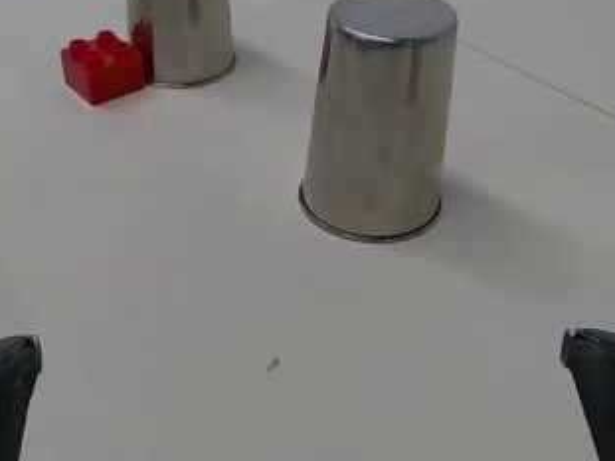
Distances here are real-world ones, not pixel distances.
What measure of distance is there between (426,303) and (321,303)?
3.6 cm

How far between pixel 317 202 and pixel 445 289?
0.059 meters

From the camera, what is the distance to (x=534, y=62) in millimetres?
416

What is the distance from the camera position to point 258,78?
1.284ft

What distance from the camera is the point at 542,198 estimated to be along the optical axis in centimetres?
32.1

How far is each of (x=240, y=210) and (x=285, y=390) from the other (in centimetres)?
9.3

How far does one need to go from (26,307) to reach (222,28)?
0.186 meters

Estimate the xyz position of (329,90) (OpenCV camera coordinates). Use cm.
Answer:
(0.7, -4.8, 27.4)

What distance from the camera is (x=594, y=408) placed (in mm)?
100

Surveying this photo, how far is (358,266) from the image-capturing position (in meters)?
0.284

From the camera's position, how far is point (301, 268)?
0.281 meters

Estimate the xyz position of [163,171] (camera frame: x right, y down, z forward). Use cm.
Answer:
(-6.1, -2.5, 32.7)

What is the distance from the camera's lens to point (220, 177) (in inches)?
12.82

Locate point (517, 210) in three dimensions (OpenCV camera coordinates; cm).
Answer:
(8.0, -0.7, 31.4)

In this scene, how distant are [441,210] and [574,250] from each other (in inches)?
1.97

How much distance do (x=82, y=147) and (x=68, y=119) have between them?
2.6 centimetres

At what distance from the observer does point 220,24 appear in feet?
1.253

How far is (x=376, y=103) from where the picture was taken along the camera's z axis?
10.52 inches
